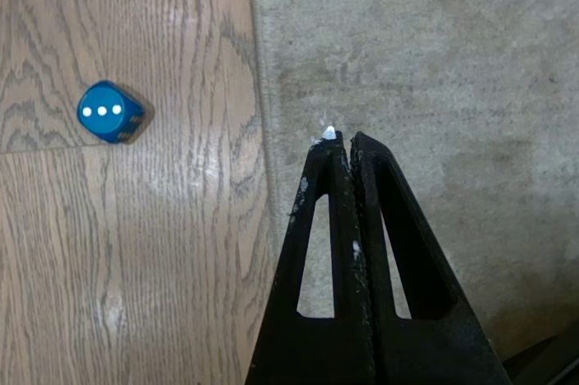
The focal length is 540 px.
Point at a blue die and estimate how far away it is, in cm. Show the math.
Location: (109, 110)
Edge pixels: (85, 94), (133, 132)
Span in pixels = sqrt((133 - 85)**2 + (132 - 94)**2) = 61 px
Physical span ~ 5.8 cm
Depth = focal length * physical span / span in pixels = 540 * 5.8 / 61 = 51.3 cm
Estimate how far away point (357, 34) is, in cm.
56.1
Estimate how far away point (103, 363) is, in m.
0.57
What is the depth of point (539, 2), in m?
0.56
